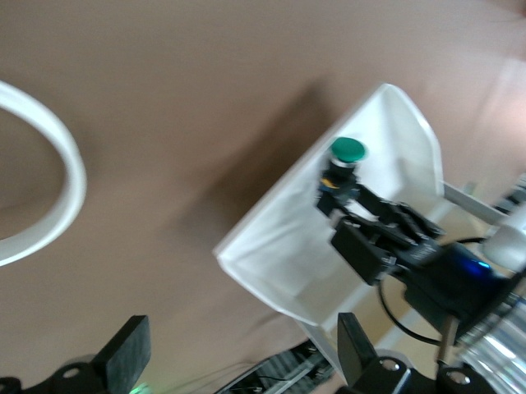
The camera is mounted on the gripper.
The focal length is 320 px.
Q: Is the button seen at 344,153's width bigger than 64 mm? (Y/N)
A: N
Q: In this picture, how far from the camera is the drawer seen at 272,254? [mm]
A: about 411 mm
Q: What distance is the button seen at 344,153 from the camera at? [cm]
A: about 32.4 cm
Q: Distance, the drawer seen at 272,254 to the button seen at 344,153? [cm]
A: about 16.3 cm
